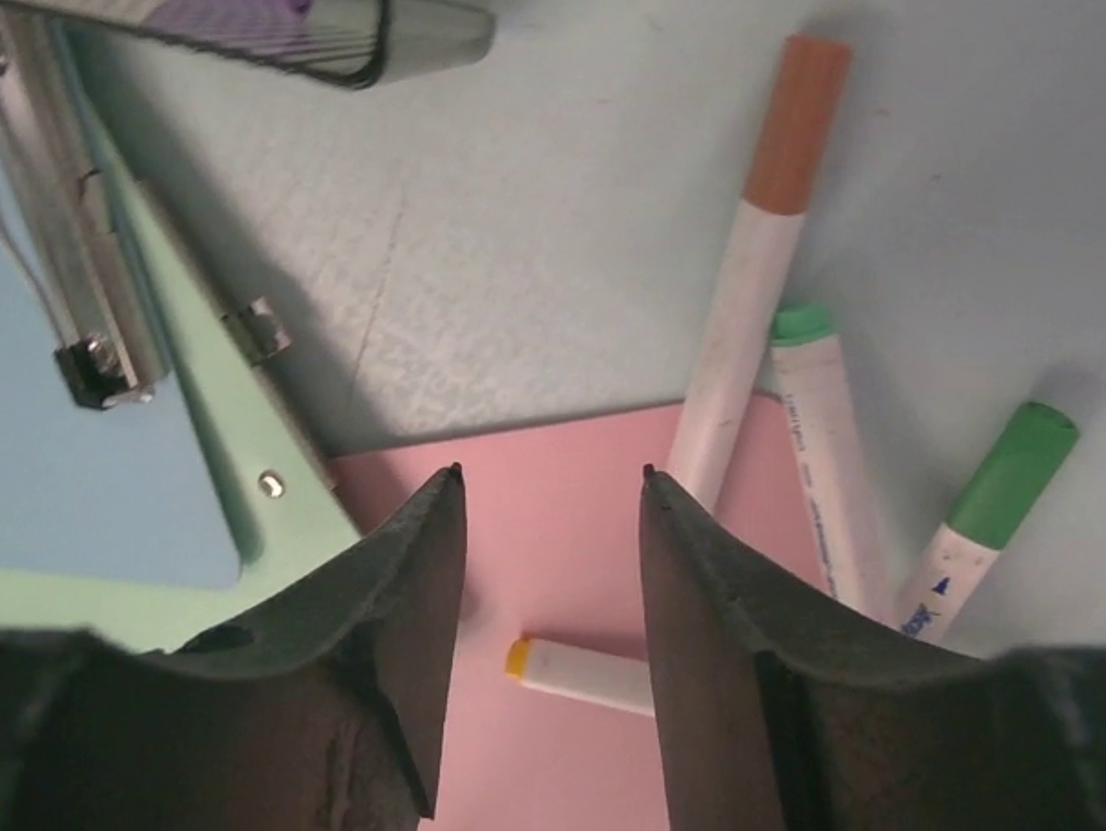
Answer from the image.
### Could the gripper sweep through the whole right half of the photo and hit the marker at pixel (1033, 446)?
Yes.

### One person says the marker at pixel (1033, 446) is left of the brown cap at pixel (813, 64) in the camera view; another says right. Which word did the correct person use: right or left?
Right.

### Would the brown cap at pixel (813, 64) be in the half of this photo touching the neighbouring image if the neighbour went on the left?
No.

### If y increases upward from the bottom of the image, is the y of the marker at pixel (1033, 446) minus the y of the brown cap at pixel (813, 64) positive or negative?
Negative.

